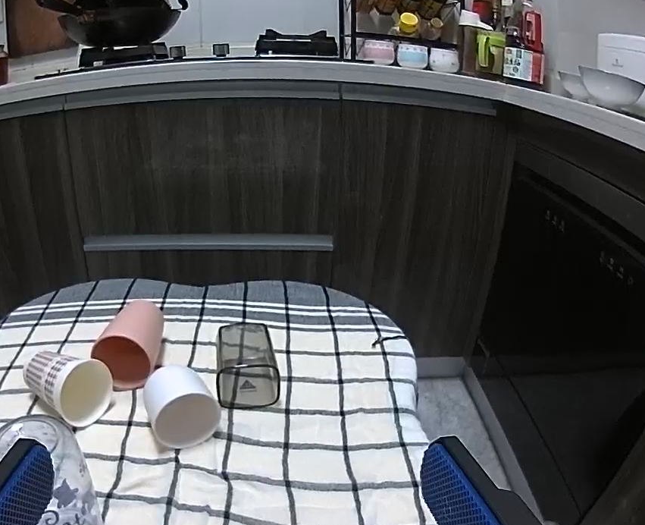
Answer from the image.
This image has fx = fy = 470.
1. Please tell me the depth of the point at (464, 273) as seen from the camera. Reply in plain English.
Looks like 1.130 meters.
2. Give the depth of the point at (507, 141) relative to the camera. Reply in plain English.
0.988 meters from the camera.
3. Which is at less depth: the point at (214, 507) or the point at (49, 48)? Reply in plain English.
The point at (214, 507) is nearer.
